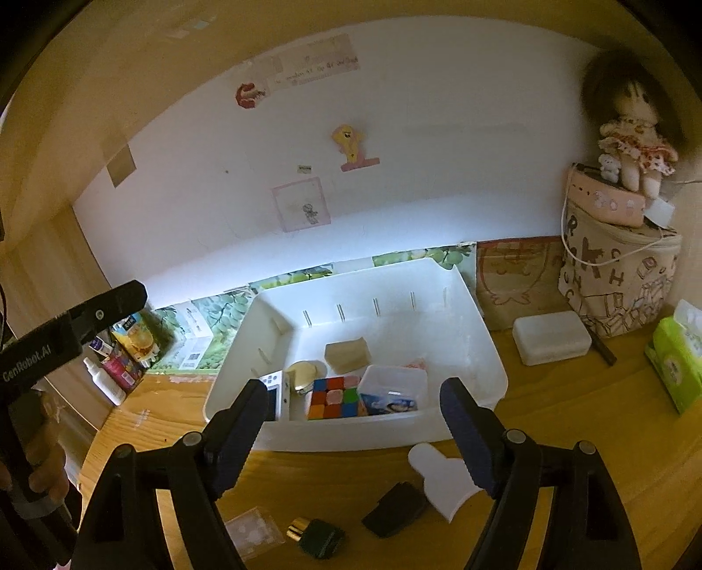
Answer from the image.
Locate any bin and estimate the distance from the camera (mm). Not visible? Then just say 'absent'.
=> (478, 351), 275 millimetres
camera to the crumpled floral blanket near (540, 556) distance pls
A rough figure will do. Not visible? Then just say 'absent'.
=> absent
